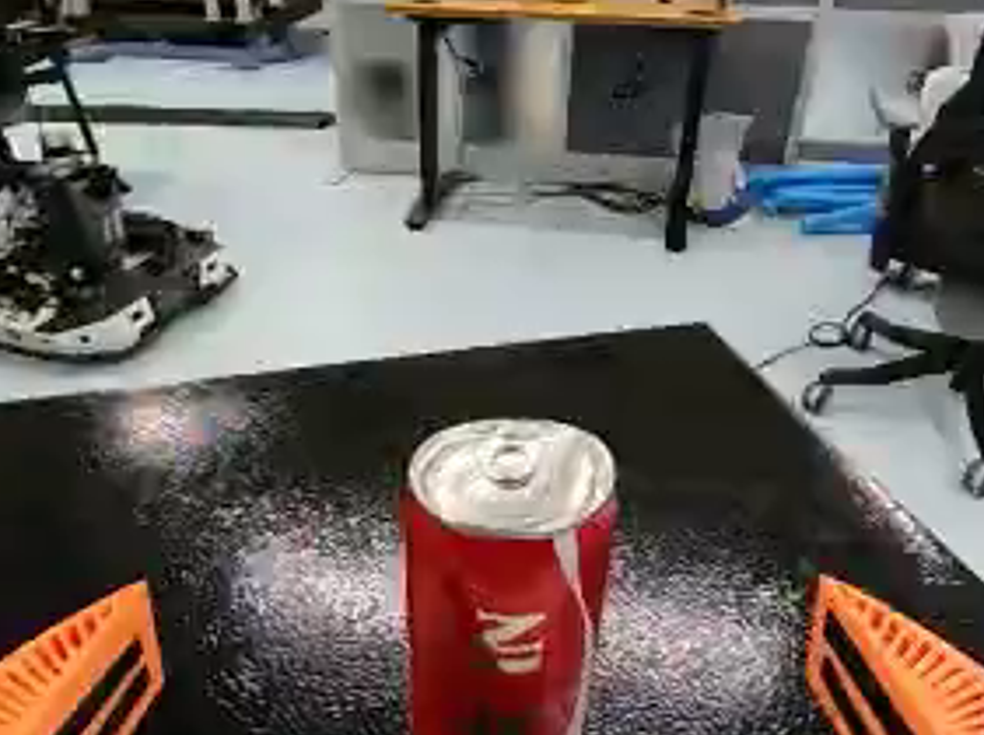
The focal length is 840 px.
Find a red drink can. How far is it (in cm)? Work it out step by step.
Pixel: (509, 607)
Endpoints: (404, 605), (604, 605)
Size in pixels = 604 - 404 = 200 px
True size ≈ 5.4 cm
Depth = focal length * true size / size in pixels = 840 * 5.4 / 200 = 22.7 cm
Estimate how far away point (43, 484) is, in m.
0.388
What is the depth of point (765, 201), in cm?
300.2
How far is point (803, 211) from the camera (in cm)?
300.4
